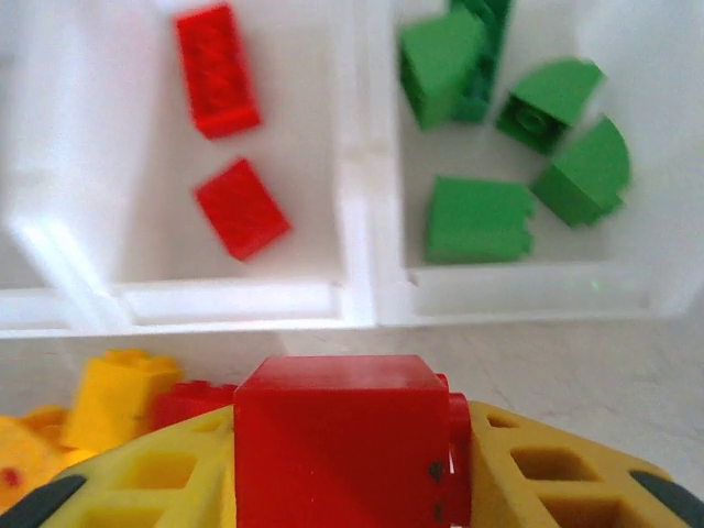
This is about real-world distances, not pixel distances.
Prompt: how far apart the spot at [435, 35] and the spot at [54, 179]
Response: About 153 millimeters

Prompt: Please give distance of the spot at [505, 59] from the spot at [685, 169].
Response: About 110 millimeters

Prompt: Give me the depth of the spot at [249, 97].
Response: About 212 millimeters

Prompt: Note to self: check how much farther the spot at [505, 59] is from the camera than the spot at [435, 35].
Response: About 55 millimeters

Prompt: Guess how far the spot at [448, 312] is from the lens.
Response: About 171 millimeters

